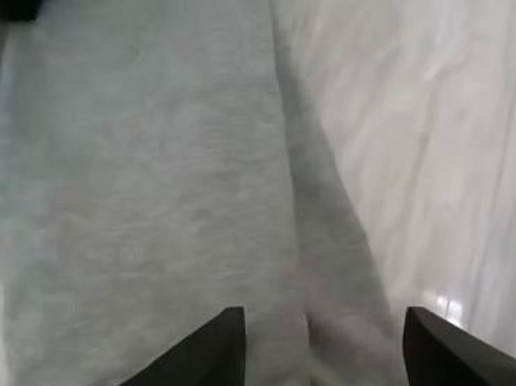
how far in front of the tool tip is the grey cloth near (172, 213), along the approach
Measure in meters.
Around 0.044m forward.
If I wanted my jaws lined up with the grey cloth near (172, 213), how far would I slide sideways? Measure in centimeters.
My estimate is 4.5cm to the left.
